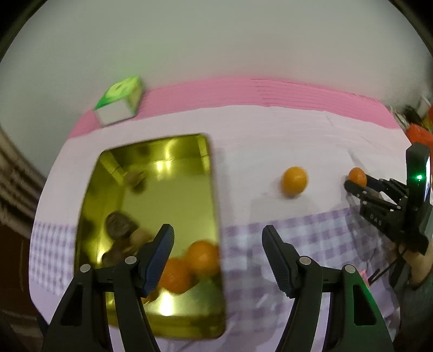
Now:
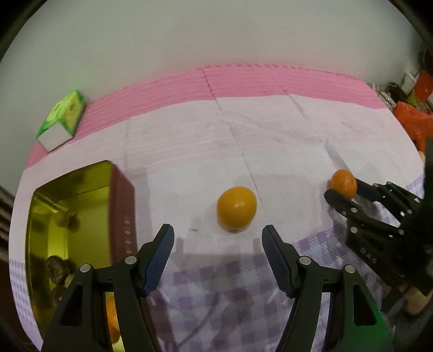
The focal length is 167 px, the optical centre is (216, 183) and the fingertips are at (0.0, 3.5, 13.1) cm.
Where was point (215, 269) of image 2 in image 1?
[279, 223]
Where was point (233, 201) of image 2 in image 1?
[293, 174]
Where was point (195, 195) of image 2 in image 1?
[262, 171]
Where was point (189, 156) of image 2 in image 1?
[254, 145]
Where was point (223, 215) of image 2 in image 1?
[287, 183]
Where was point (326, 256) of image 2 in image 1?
[344, 227]
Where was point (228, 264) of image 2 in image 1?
[288, 219]
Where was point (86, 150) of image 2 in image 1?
[154, 128]
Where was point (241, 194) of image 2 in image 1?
[298, 171]
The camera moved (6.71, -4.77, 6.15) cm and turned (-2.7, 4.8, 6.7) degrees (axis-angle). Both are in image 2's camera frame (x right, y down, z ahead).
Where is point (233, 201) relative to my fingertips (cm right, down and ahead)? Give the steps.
Same point in image 1: (293, 174)
Lens distortion: too large to triangulate
Depth by eye ~ 13.8 cm
Right of the camera = (x - centre x) * depth / focal length = (233 - 216) * 13.8 / 167 = 1.4 cm
Down from the camera = (y - centre y) * depth / focal length = (201 - 183) * 13.8 / 167 = 1.5 cm
From the fingertips = (right, down, depth) - fingertips = (1.4, 1.5, 13.8) - (0.0, 3.5, 13.1) = (1.4, -2.0, 0.7) cm
Between the fingers? maybe
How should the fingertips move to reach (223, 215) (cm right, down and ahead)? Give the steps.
Same point in image 1: (287, 183)
Lens distortion: too large to triangulate
Depth by eye ~ 13.9 cm
Right of the camera = (x - centre x) * depth / focal length = (223 - 216) * 13.9 / 167 = 0.6 cm
Down from the camera = (y - centre y) * depth / focal length = (215 - 183) * 13.9 / 167 = 2.7 cm
From the fingertips = (right, down, depth) - fingertips = (0.6, 2.7, 13.9) - (0.0, 3.5, 13.1) = (0.6, -0.8, 0.8) cm
Between the fingers? maybe
